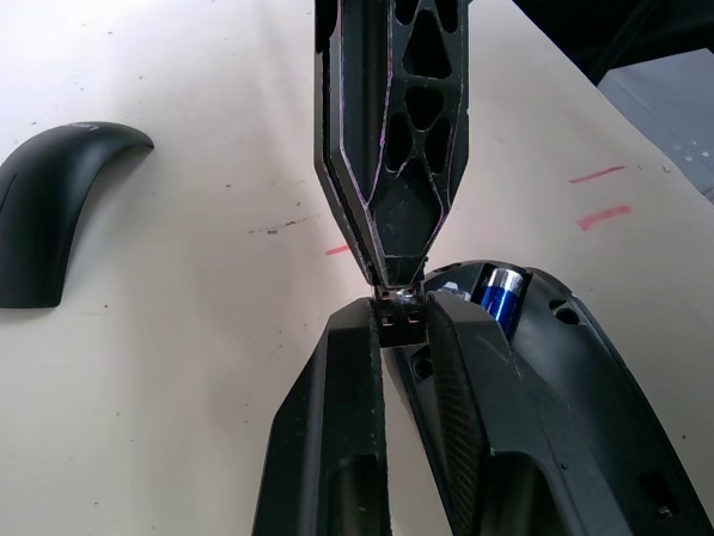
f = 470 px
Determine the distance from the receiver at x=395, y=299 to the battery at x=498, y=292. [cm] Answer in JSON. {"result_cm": 5.2}
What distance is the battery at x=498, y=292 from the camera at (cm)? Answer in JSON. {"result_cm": 14.2}
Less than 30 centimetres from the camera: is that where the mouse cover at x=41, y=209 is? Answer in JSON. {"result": true}
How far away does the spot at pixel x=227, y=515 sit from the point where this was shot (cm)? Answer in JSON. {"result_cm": 13.4}
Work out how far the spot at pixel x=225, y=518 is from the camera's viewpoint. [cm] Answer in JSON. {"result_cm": 13.4}
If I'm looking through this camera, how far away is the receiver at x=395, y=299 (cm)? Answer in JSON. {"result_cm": 10.3}
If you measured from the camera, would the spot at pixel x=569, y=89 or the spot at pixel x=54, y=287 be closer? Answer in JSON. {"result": "spot at pixel x=54, y=287"}
